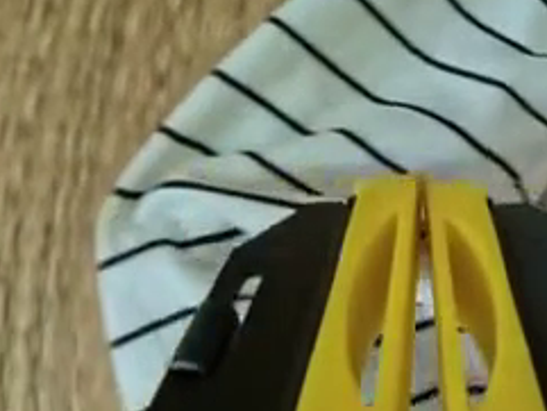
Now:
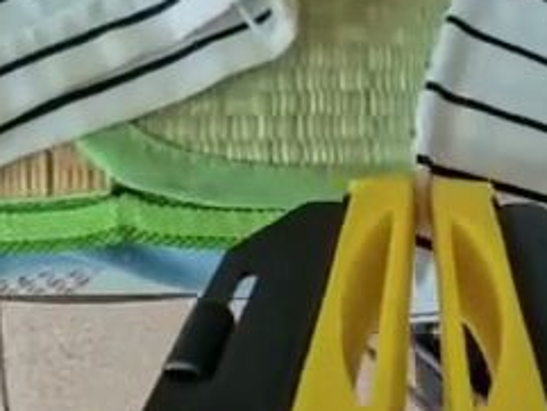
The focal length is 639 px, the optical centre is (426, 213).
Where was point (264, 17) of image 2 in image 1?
out of view
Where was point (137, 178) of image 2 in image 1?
out of view
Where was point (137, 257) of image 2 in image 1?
out of view
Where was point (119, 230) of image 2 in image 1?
out of view
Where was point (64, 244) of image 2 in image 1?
out of view
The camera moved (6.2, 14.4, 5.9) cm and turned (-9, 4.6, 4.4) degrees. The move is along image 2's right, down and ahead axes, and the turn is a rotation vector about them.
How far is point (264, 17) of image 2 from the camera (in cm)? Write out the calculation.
Same point in image 1: out of view, so can't triangulate
Depth ≈ 15.8 cm
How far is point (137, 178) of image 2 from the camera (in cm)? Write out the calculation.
Same point in image 1: out of view, so can't triangulate
Depth ≈ 16.0 cm
